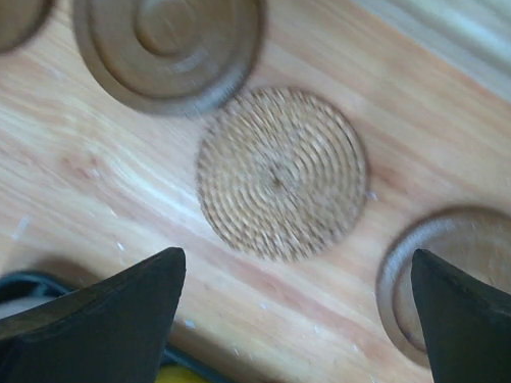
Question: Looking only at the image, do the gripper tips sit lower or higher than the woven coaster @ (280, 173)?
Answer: lower

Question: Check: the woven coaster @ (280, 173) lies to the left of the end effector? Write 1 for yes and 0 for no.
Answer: 1

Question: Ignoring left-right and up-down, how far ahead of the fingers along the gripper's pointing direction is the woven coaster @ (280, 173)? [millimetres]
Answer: 96

